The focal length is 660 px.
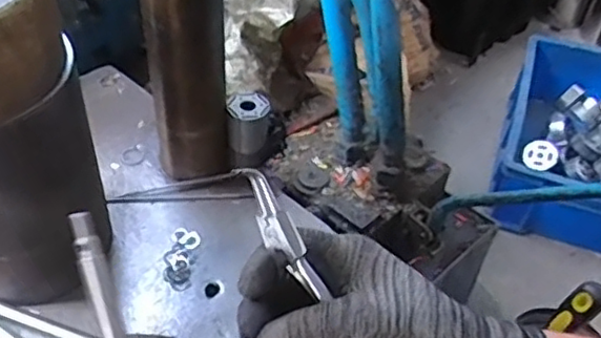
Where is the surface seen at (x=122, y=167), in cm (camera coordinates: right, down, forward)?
(-17.1, -0.1, 61.7)

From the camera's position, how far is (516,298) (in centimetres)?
108.8

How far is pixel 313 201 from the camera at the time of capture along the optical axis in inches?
28.48

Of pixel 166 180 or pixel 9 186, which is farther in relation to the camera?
pixel 166 180

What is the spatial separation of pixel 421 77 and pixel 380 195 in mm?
797

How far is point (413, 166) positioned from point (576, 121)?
52.9cm

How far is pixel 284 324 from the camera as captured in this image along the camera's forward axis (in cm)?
34.1

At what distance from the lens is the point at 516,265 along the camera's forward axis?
1114 mm

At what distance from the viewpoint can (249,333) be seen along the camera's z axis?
1.161 feet

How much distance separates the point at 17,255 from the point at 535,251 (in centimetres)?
89.6

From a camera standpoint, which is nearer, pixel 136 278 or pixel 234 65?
pixel 136 278

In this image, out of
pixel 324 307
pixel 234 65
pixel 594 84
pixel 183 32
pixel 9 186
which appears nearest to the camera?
pixel 324 307

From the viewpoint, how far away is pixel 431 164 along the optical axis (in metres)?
0.77

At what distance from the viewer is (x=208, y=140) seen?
0.58 m

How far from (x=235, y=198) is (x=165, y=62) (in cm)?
14.1

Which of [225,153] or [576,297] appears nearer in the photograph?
[225,153]

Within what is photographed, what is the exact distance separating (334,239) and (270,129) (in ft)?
0.81

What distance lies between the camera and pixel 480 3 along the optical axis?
153.3 centimetres

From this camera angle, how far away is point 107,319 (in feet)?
1.04

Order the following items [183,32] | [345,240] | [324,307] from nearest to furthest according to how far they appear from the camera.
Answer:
1. [324,307]
2. [345,240]
3. [183,32]

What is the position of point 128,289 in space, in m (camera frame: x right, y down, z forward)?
(-0.139, 0.097, 0.519)

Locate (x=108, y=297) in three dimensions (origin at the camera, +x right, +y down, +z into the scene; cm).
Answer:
(-9.5, 6.4, 31.7)

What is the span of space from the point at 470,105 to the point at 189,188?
96.5 centimetres
